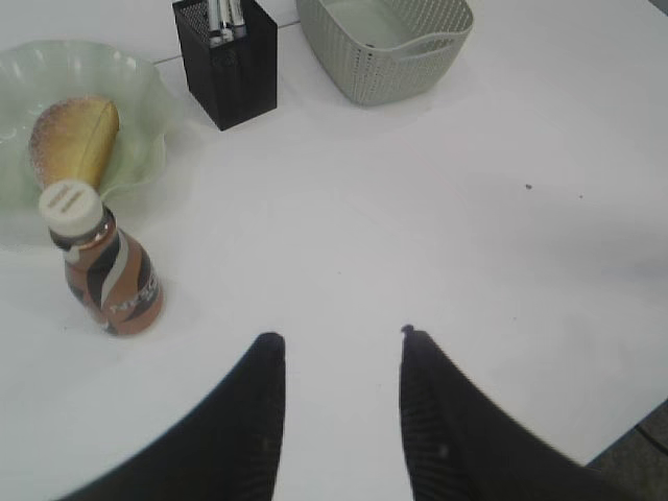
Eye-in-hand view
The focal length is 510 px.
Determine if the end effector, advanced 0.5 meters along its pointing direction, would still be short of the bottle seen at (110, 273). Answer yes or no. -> no
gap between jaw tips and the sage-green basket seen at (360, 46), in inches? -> approximately 17.2 inches
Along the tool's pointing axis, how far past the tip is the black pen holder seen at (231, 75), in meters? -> approximately 0.412 meters
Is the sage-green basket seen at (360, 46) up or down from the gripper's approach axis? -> up
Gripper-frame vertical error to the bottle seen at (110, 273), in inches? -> down by 3.0 inches
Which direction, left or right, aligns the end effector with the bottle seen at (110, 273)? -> left
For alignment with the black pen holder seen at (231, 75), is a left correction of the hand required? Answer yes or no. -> yes
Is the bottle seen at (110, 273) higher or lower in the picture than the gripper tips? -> higher
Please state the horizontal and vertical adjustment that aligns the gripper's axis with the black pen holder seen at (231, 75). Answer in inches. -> left by 4.1 inches, up by 1.4 inches
